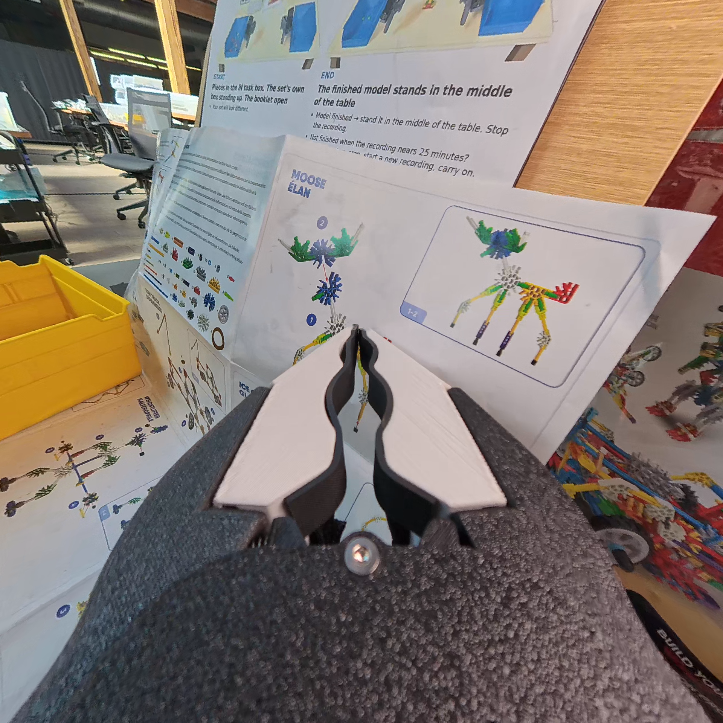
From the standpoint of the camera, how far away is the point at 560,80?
11.3 centimetres

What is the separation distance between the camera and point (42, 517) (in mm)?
250

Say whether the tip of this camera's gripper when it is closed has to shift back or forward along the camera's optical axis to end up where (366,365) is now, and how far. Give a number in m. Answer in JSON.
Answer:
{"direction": "back", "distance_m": 0.022}

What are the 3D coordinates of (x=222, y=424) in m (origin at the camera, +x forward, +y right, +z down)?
(0.083, -0.038, 0.017)

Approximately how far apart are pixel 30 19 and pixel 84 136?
1.899 metres

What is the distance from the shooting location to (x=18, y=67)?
4.624 metres

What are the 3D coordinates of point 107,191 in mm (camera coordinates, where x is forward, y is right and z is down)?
(3718, -3109, -2079)

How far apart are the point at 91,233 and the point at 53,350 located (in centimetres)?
335.4

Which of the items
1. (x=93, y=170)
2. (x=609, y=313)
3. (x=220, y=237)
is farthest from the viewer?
(x=93, y=170)

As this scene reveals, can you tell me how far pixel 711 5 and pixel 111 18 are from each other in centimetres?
832.1

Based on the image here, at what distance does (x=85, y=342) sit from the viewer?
32.0cm

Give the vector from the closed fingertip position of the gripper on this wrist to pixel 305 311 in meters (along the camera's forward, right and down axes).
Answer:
(0.021, -0.032, -0.014)

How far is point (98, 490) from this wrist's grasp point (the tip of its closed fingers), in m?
0.294

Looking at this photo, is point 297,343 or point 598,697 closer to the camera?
point 598,697

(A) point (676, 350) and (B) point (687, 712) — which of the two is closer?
(B) point (687, 712)

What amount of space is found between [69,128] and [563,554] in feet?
24.258

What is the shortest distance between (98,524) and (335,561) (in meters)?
0.307

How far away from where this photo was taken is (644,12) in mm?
102

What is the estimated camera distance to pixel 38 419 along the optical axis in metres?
0.318

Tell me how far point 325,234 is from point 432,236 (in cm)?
6.3

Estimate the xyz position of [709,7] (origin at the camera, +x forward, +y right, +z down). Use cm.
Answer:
(9.5, 10.8, -11.0)

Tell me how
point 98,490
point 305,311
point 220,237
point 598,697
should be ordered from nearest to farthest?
point 598,697
point 305,311
point 220,237
point 98,490

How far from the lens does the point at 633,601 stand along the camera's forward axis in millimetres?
181

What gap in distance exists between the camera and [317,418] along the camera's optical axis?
0.085m

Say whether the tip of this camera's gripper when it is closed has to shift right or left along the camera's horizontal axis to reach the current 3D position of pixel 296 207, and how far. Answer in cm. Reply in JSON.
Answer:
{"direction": "left", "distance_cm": 3.9}

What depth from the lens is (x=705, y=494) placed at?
0.508 feet
